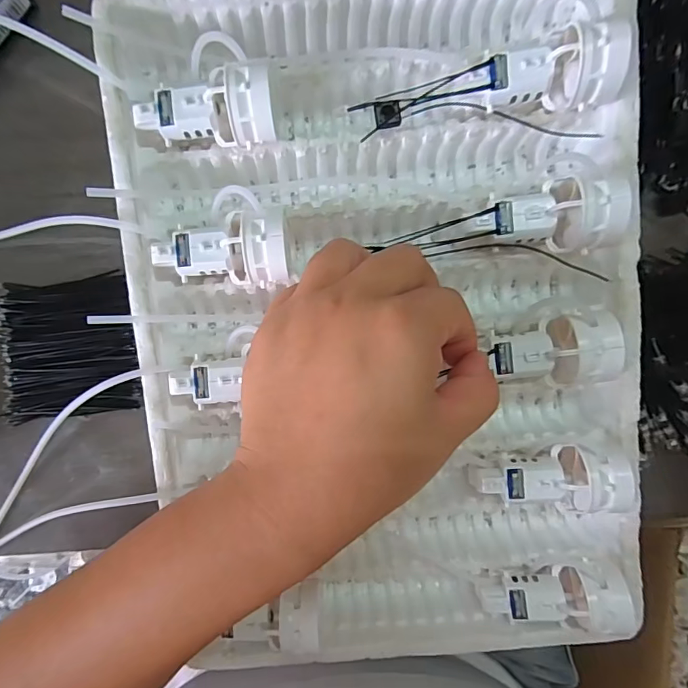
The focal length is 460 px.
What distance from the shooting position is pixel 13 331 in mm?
246

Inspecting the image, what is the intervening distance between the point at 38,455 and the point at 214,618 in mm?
164

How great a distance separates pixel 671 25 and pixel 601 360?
0.175 meters

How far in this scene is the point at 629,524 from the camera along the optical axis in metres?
0.255

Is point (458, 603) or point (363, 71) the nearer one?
point (363, 71)

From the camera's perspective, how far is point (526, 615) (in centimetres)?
24.6

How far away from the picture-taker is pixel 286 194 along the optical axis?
0.258 m

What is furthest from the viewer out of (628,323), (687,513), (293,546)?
(687,513)

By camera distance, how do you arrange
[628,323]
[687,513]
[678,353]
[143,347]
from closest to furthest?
[143,347]
[628,323]
[678,353]
[687,513]

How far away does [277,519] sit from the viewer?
0.532ft

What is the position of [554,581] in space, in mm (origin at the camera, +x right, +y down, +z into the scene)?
(108, 125, 251)

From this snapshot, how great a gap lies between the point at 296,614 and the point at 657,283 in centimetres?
26.5

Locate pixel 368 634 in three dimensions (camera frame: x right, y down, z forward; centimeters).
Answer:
(1.2, 16.2, 25.2)

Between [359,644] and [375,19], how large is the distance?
1.077 feet

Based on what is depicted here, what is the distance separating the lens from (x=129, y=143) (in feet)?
0.718

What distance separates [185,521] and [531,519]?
209mm

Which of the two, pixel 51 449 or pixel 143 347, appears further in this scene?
pixel 51 449

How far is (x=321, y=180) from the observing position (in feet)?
0.848

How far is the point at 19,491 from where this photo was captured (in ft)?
0.836

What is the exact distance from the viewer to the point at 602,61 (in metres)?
0.218

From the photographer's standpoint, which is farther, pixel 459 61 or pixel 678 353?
pixel 678 353

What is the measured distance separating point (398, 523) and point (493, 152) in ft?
0.709

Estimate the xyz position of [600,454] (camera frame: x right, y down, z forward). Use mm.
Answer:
(122, 55, 237)
